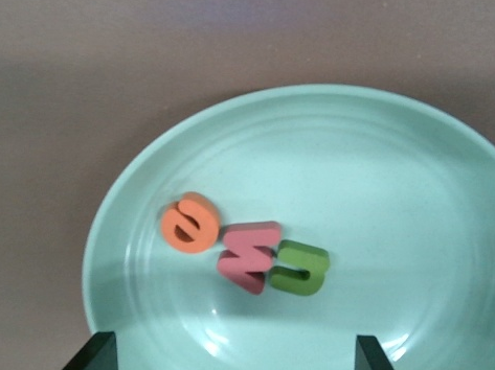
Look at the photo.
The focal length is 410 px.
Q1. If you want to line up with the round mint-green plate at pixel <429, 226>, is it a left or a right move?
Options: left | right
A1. right

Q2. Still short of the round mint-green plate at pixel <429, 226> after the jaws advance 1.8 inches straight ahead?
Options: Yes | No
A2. No

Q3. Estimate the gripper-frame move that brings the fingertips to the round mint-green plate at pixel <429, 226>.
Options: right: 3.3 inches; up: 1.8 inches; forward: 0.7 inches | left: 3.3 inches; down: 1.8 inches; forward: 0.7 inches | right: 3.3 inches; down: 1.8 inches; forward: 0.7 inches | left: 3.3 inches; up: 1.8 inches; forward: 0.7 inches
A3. right: 3.3 inches; up: 1.8 inches; forward: 0.7 inches

